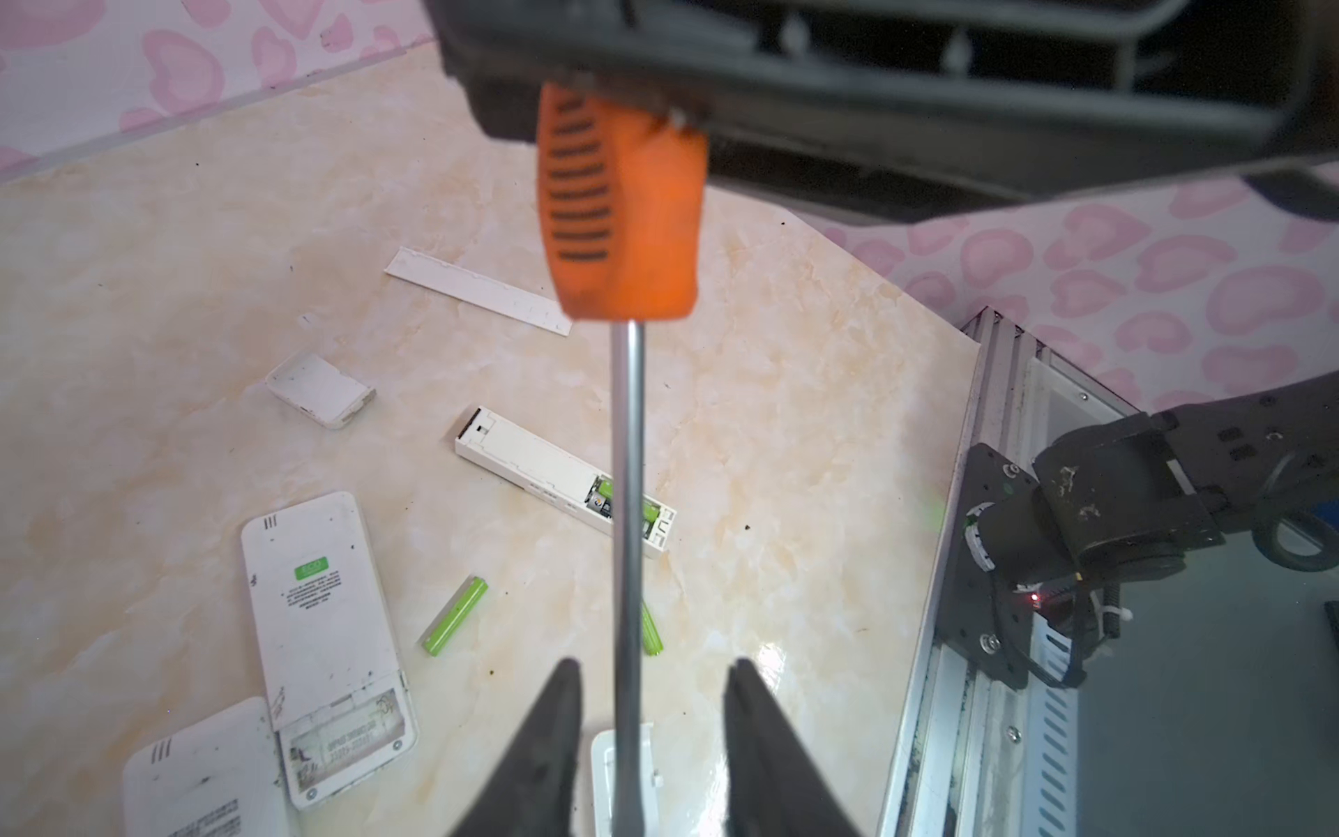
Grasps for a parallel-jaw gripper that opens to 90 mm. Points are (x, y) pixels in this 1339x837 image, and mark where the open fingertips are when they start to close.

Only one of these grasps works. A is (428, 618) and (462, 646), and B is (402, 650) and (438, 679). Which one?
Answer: A

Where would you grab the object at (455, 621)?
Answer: [[435, 600], [478, 634]]

